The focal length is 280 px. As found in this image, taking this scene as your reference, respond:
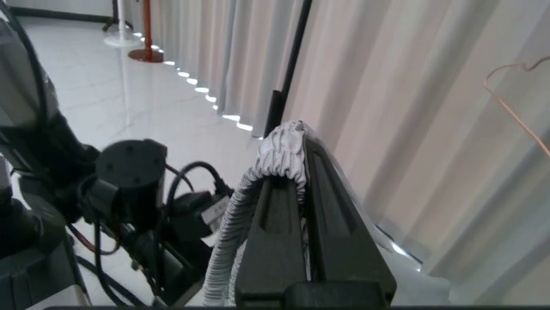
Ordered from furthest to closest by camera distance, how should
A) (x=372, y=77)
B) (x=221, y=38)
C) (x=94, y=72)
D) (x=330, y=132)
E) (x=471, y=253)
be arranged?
(x=94, y=72) → (x=221, y=38) → (x=330, y=132) → (x=372, y=77) → (x=471, y=253)

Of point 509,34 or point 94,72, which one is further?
point 94,72

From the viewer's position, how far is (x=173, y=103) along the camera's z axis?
7.452 ft

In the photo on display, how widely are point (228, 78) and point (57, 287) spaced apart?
1872mm

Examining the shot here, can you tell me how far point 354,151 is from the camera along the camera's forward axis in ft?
4.994

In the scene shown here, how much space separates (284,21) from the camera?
5.508ft

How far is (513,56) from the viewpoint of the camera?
3.058 ft

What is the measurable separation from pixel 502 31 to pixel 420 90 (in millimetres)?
315

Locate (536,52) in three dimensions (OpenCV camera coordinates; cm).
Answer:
(85.3, -32.9, 88.5)

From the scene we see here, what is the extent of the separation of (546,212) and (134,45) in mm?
3680

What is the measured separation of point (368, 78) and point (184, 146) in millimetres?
1198

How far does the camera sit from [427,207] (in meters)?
1.267

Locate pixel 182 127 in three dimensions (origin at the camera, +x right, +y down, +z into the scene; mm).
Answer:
(-654, -205, 2029)

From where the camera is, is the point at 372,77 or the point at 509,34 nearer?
the point at 509,34

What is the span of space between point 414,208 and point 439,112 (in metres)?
0.465

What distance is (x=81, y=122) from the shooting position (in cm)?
185.1

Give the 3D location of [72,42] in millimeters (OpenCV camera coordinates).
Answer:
(-2217, -1248, 3057)

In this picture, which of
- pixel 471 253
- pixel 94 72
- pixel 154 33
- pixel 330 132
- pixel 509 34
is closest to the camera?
pixel 509 34

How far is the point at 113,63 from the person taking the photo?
2747 mm

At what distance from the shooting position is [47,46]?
2.860 meters

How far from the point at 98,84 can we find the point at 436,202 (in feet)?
8.529

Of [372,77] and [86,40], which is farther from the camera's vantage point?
[86,40]

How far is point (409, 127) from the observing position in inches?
48.12
